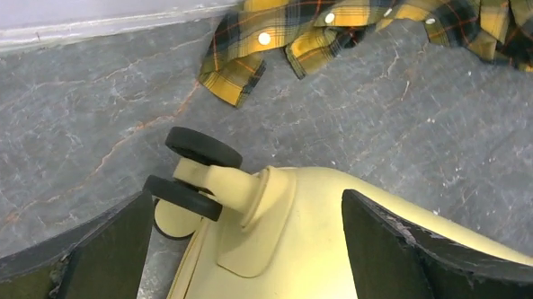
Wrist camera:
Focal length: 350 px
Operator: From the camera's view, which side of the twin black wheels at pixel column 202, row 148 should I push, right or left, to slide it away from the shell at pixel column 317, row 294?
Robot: right
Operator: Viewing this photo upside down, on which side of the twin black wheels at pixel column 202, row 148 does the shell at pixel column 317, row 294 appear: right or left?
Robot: left
